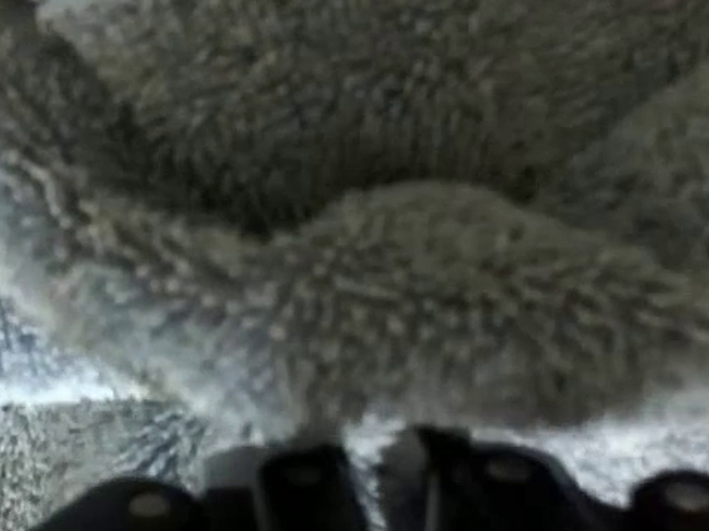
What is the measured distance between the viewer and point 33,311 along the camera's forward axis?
0.436 feet

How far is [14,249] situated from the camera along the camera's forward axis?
5.09 inches

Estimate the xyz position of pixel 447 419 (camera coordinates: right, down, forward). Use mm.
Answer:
(11, 19, 139)

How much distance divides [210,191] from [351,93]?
21mm

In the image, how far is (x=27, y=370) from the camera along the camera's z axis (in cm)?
14.4

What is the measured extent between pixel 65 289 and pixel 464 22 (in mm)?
57

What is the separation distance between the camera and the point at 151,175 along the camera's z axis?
0.444 ft

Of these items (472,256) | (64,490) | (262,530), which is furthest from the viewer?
(64,490)

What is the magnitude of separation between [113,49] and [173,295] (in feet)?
0.101

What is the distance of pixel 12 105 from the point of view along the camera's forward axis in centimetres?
12.9

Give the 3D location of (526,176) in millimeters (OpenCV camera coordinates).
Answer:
(21, -11, 145)

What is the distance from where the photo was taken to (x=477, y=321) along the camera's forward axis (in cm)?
13.5

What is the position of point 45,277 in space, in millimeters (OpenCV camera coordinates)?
(-38, 1, 130)

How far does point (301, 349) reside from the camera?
0.132 m

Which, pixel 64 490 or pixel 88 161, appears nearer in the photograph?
pixel 88 161

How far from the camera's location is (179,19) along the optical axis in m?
0.128

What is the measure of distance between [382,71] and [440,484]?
0.167ft

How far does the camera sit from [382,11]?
131 millimetres

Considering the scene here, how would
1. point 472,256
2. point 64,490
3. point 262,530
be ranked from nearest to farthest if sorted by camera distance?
point 262,530
point 472,256
point 64,490

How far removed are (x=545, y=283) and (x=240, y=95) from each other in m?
0.043

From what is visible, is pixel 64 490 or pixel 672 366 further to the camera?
pixel 64 490
